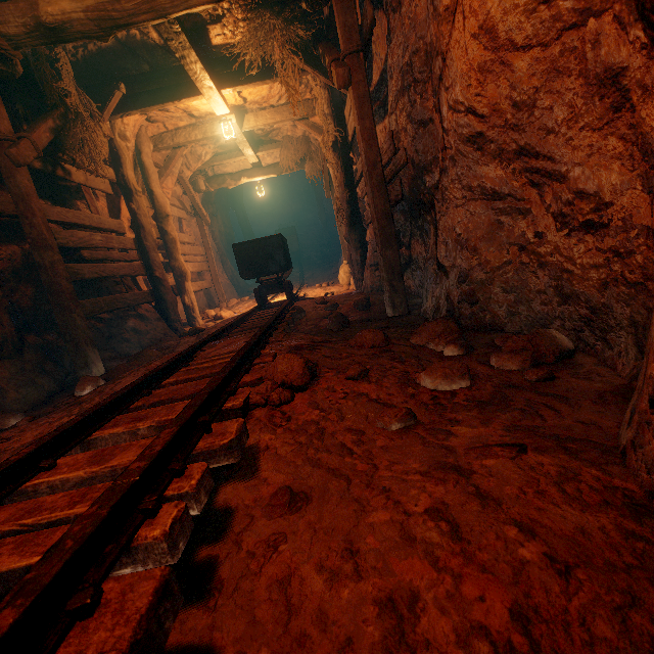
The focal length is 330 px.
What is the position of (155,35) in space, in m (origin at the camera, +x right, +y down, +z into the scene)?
(-2.49, -4.25, 4.77)

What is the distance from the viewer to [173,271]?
7637mm

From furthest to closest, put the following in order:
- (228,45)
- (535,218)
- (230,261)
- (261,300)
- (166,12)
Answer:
(230,261) > (261,300) > (228,45) > (166,12) > (535,218)

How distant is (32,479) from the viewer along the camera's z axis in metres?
1.36

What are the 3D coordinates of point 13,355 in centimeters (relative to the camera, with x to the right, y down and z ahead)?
(-370, 33, 386)

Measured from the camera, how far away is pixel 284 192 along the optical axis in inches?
796

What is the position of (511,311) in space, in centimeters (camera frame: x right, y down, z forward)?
(146, -13, 259)

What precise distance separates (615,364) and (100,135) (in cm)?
687

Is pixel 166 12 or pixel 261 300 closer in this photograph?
pixel 166 12

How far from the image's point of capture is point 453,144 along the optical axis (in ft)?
9.02

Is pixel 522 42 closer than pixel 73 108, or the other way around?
pixel 522 42

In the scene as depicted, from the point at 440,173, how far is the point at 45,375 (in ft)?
16.9

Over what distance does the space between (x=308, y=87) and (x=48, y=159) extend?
5203 mm

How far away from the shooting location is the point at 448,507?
0.97m

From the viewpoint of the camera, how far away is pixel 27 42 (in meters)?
3.40

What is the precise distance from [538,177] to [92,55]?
6387 millimetres

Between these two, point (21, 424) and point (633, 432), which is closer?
point (633, 432)

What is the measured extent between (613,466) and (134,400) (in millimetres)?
2446

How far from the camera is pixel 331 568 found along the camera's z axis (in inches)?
35.9

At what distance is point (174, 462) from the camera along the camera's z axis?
47.6 inches

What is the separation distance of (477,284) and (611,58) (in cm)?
155

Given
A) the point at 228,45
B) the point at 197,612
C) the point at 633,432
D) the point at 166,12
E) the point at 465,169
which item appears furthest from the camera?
the point at 228,45

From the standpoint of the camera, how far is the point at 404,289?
4.10 meters
